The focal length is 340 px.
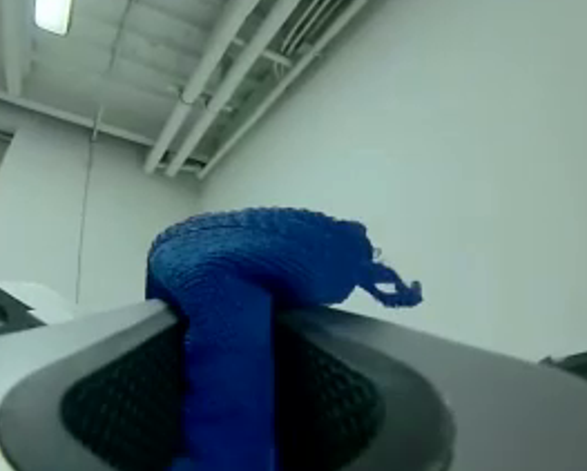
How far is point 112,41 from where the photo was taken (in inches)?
63.82

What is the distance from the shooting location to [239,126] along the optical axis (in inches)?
82.34

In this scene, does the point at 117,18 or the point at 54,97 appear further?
the point at 54,97

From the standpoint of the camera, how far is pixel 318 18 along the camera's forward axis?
4.608 ft

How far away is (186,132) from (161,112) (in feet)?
0.951

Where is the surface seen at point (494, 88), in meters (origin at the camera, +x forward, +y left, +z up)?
(0.825, -0.575, 0.371)

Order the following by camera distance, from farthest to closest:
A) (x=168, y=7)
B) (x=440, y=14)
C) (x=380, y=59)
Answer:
1. (x=168, y=7)
2. (x=380, y=59)
3. (x=440, y=14)

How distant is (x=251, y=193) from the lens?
77.22 inches

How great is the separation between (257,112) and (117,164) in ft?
4.040

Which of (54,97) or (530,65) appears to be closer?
(530,65)

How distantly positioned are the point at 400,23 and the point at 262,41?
0.651m

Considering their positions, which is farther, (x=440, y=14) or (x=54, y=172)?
(x=54, y=172)

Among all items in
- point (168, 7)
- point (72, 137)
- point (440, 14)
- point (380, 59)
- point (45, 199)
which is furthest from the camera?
point (72, 137)

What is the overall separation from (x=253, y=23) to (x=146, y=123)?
130.8 cm

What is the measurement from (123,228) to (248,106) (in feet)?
4.063

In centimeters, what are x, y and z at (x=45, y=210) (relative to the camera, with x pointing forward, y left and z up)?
(189.2, 162.8, 7.6)

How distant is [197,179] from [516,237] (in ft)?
7.824

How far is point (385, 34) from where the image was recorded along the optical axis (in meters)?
1.184

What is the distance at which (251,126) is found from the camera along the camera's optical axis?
82.65 inches

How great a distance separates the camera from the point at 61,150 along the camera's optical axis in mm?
2047

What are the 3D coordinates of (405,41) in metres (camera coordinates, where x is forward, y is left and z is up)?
(1.096, -0.442, 0.691)

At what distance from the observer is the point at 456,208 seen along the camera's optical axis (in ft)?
3.027

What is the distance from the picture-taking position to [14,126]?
6.045 ft
